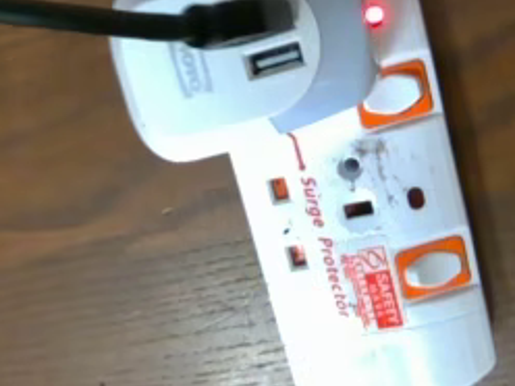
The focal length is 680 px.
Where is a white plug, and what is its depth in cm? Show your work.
Pixel: (214, 98)
Endpoints: (121, 84), (360, 9)
Span in pixels = √((360 − 121)² + (84 − 9)²) = 250 px
Actual span ≈ 6.5 cm
Distance from the camera = focal length × actual span / span in pixels = 680 × 6.5 / 250 = 17.7 cm
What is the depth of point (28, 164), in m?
0.260
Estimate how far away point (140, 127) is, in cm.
18.4
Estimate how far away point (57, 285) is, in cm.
27.0
